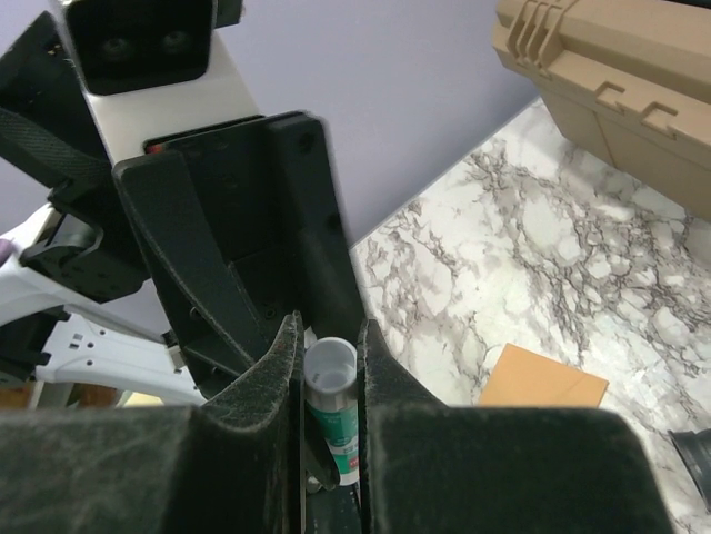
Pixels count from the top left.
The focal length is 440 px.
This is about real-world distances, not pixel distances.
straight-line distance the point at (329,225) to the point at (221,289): 47 mm
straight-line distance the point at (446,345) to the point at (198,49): 457 mm
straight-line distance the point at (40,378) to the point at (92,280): 237 mm
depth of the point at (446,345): 539 mm
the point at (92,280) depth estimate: 269 mm
